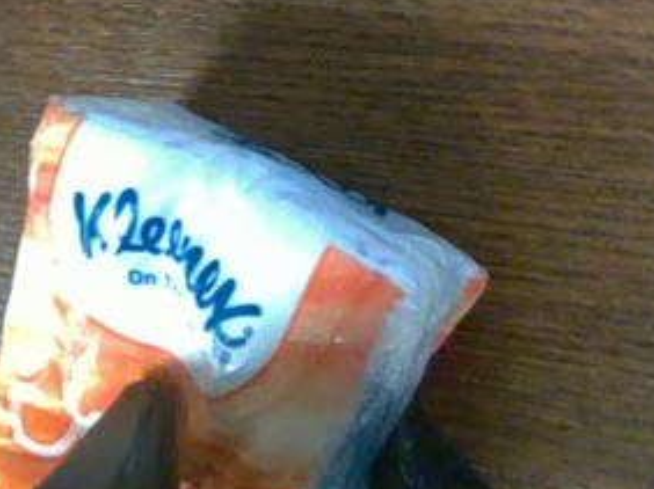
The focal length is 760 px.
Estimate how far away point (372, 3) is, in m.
0.10
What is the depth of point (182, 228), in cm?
8.1
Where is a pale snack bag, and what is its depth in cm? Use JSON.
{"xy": [216, 274], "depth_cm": 7.9}
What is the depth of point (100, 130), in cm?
8.7
